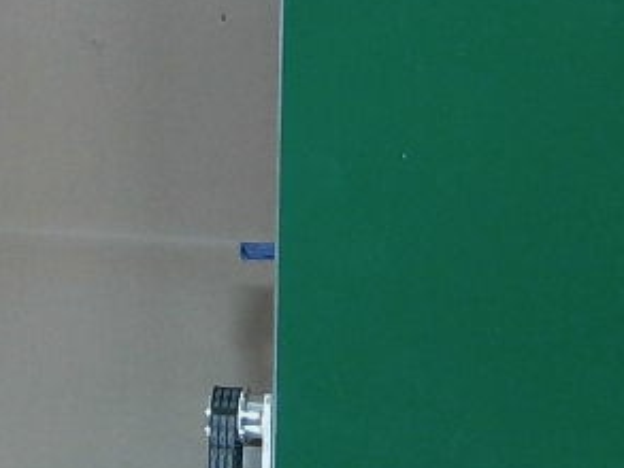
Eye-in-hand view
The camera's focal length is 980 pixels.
Measured from the camera, the spot at <137, 171> is 38.3 centimetres away.
The range from the camera to the spot at <412, 447> is 32.7 centimetres.
The estimated distance from the spot at <580, 424> to the spot at <412, 447> is 5.3 centimetres.
